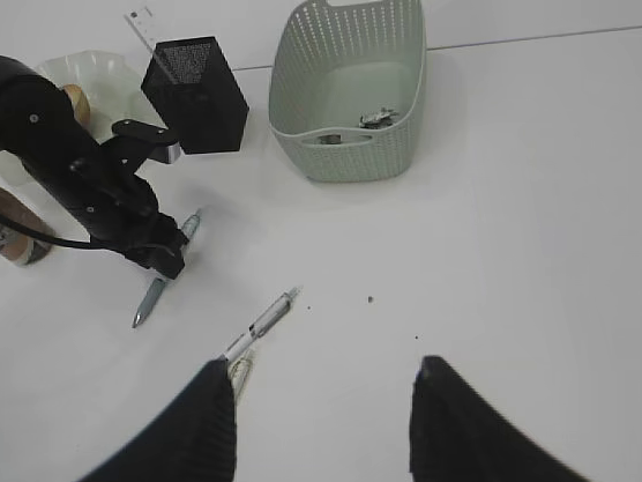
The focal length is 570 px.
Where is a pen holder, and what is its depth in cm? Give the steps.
Pixel: (198, 87)
Edges: (159, 115), (233, 79)
Size in pixels = sqrt((233 - 159)**2 + (115 - 79)**2) = 82 px
Actual size ~ 9.4 cm
Distance = focal length * actual size / size in pixels = 570 * 9.4 / 82 = 65.3 cm
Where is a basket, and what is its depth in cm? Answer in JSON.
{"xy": [349, 64], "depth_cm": 70.1}
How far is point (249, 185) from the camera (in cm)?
64.9
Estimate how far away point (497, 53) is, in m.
0.66
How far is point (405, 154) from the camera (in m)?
0.58
